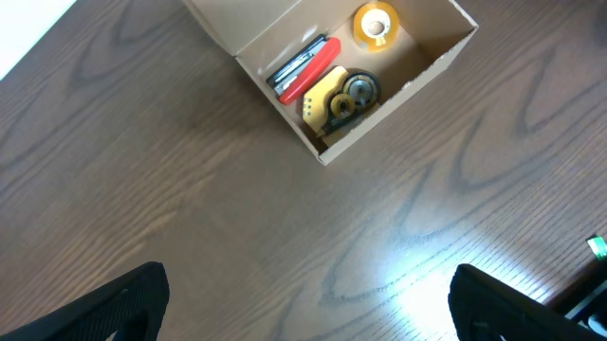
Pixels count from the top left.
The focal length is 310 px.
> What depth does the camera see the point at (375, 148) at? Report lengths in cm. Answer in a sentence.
From the lens, the point at (375, 148) is about 38.2 centimetres away.
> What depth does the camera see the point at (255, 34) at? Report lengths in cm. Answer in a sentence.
From the lens, the point at (255, 34) is about 30.7 centimetres away.
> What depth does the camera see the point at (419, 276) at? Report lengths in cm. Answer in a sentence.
From the lens, the point at (419, 276) is about 36.4 centimetres away.
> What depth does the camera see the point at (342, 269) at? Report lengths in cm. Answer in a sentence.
From the lens, the point at (342, 269) is about 37.7 centimetres away.
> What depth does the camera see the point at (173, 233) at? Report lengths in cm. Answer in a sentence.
From the lens, the point at (173, 233) is about 41.2 centimetres away.
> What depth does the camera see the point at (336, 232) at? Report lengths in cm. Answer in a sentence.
From the lens, the point at (336, 232) is about 38.2 centimetres away.
